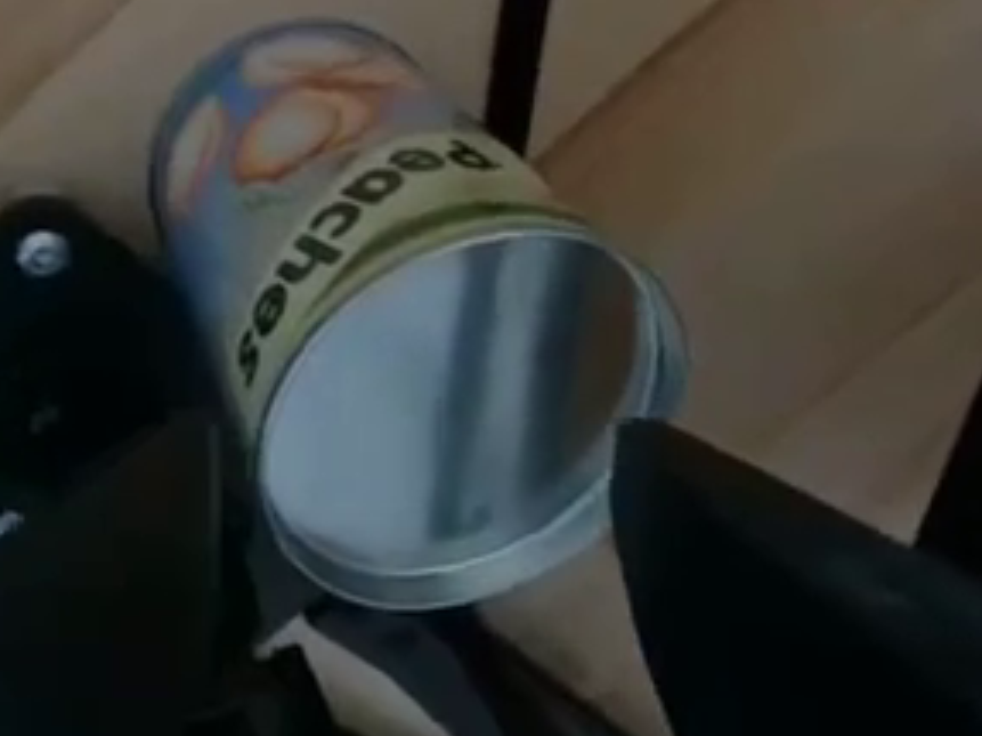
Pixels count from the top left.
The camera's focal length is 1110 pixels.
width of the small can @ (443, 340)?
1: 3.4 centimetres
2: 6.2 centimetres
2
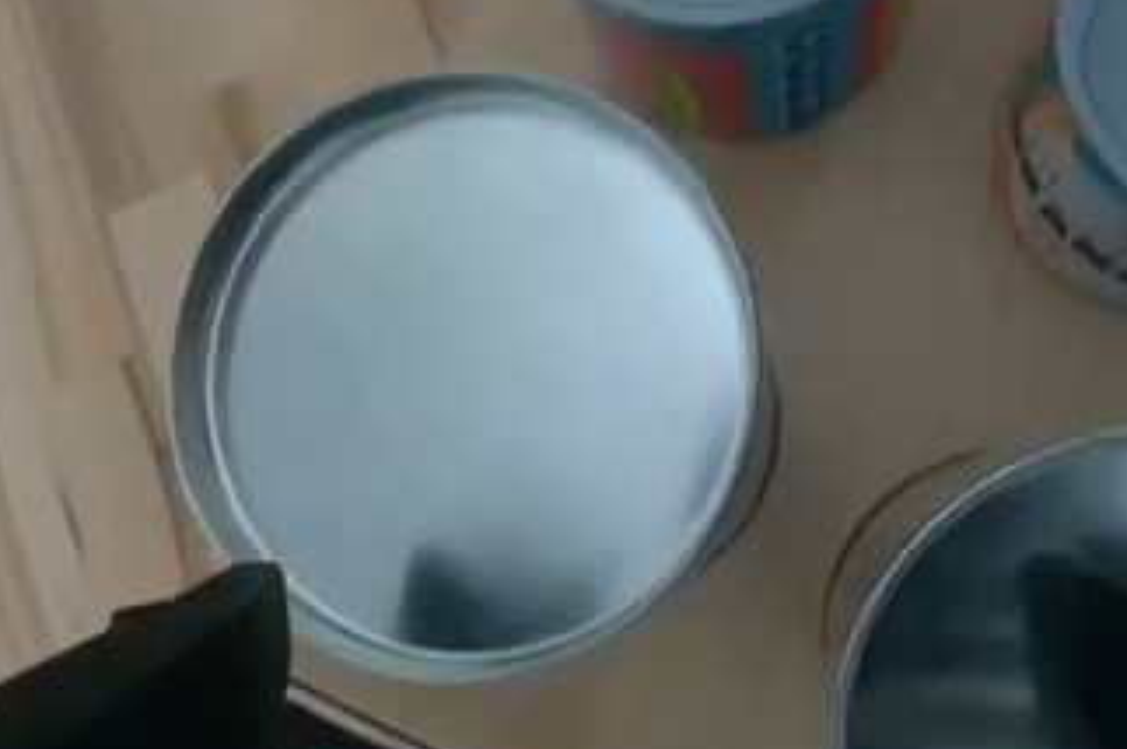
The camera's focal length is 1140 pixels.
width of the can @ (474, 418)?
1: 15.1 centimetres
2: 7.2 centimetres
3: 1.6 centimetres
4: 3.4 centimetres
2
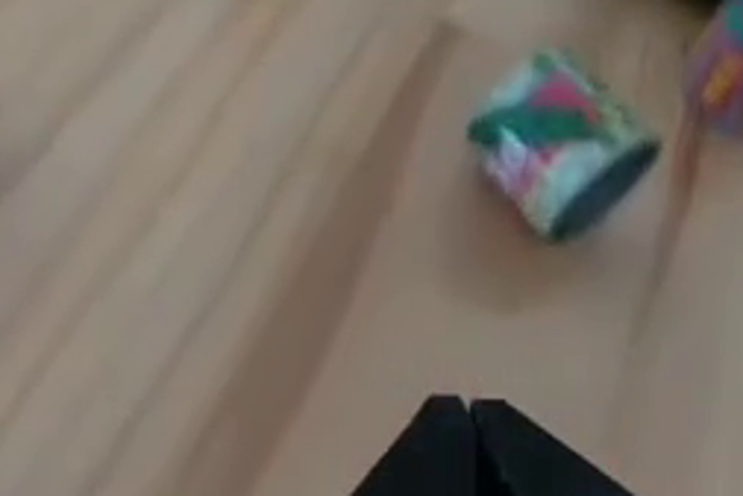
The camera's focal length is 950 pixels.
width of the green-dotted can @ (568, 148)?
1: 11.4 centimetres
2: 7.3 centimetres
2
